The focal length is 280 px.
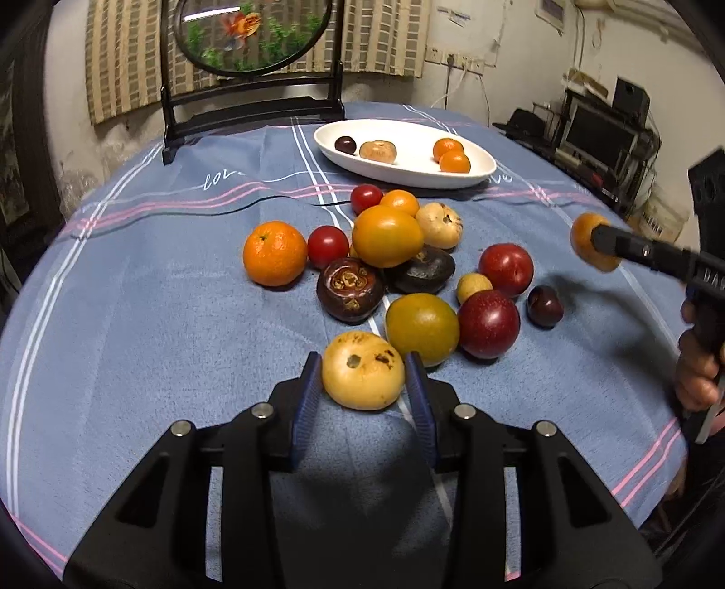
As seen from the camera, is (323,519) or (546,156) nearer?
(323,519)

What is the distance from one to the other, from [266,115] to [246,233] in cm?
38.4

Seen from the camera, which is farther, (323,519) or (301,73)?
(301,73)

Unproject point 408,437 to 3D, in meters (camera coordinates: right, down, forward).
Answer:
(0.021, 0.070, 0.116)

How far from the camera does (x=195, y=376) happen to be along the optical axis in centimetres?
12.8

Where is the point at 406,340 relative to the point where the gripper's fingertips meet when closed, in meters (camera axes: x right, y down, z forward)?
(0.021, -0.009, 0.001)

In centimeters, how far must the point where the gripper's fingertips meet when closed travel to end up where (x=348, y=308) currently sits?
3.8

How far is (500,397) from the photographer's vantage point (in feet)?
0.443

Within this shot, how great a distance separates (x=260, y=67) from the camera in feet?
1.240

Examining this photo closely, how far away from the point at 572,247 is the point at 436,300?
0.115 m

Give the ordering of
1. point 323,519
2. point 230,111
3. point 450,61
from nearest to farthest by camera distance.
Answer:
point 323,519, point 230,111, point 450,61

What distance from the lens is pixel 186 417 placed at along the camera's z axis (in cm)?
11.1

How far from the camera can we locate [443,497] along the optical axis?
9.3cm

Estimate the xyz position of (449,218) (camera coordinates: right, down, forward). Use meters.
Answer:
(0.071, -0.057, 0.218)

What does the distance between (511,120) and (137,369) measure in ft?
5.182

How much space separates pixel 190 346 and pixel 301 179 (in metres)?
0.223

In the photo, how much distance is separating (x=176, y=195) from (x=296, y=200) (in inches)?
6.38

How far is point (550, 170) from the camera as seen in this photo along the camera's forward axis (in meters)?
0.445

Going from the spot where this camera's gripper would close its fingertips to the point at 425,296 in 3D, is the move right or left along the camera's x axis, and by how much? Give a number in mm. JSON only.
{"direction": "right", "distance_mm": 34}

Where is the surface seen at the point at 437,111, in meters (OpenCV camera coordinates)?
(0.204, -0.482, 0.636)

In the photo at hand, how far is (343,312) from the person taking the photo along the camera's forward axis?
0.528ft

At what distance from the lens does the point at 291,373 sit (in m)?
0.136

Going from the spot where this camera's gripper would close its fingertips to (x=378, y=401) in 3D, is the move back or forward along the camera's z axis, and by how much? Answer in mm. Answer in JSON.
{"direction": "back", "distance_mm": 20}

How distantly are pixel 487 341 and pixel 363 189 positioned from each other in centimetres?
17.4

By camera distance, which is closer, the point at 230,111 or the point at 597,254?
the point at 597,254

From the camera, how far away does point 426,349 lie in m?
0.131

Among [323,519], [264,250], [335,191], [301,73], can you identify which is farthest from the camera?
[301,73]
